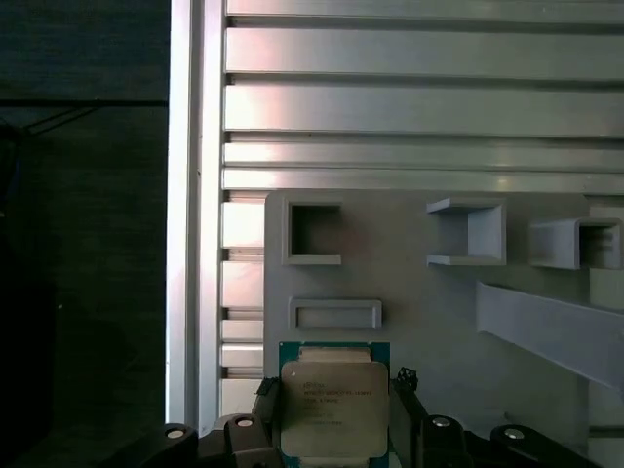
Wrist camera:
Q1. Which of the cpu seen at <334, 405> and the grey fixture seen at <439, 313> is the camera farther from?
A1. From the camera's viewpoint, the farther of the cpu seen at <334, 405> and the grey fixture seen at <439, 313> is the grey fixture.

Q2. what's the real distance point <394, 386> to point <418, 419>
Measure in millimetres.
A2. The estimated distance from point <418, 419> to point <394, 386> is 29 millimetres.

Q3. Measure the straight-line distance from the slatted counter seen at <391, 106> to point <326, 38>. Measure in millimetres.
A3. The distance separating the slatted counter seen at <391, 106> and point <326, 38> is roughly 65 millimetres.

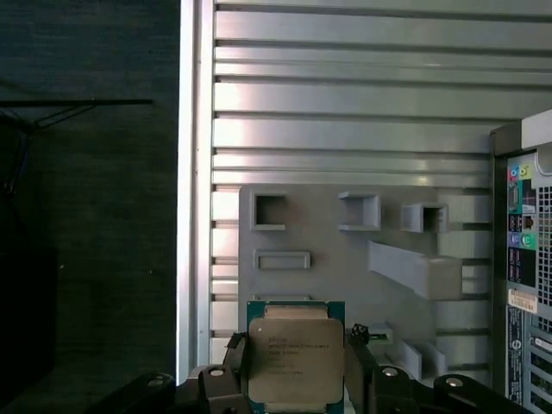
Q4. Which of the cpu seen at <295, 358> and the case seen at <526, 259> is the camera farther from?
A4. From the camera's viewpoint, the farther of the cpu seen at <295, 358> and the case seen at <526, 259> is the case.

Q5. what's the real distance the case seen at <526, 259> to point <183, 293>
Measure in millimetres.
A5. The estimated distance from point <183, 293> to the case seen at <526, 259> is 355 millimetres.

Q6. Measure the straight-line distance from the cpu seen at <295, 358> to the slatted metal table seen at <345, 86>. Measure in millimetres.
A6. The distance separating the cpu seen at <295, 358> and the slatted metal table seen at <345, 86> is roughly 312 millimetres.

